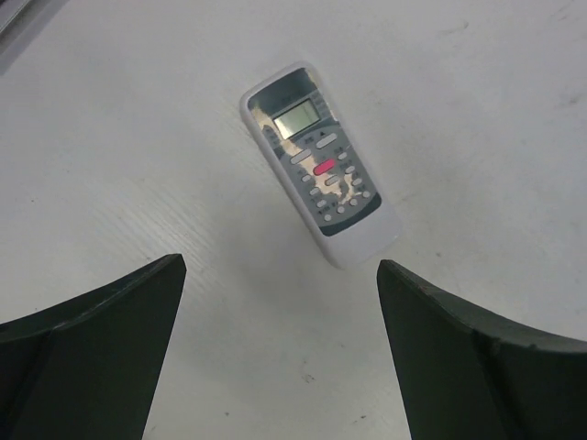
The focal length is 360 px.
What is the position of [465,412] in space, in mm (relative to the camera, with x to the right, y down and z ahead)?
(38, 41, 78)

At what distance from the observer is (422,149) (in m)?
0.250

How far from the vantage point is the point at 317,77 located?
0.233m

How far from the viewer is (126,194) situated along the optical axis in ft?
0.780

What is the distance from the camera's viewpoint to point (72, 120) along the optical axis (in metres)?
0.230

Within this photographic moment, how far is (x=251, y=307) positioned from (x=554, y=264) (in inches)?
8.96

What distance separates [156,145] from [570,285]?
1.045 ft

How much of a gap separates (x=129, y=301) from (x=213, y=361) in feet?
0.561

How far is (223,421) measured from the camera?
26.1cm

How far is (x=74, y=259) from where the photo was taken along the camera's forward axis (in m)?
0.240

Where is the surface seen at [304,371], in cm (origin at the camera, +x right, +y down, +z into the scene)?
(0.9, 10.7, 26.1)

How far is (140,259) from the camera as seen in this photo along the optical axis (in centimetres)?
24.4

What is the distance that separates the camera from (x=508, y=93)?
0.822 feet

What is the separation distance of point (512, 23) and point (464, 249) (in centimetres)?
16.0

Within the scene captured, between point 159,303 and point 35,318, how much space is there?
4.5cm

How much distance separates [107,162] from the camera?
0.770 feet

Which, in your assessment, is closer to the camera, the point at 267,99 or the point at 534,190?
the point at 267,99

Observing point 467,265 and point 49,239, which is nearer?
point 49,239

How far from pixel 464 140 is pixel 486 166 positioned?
2.5 centimetres

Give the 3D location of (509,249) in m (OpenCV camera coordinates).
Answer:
(0.160, 0.019, 0.263)

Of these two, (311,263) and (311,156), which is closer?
(311,156)
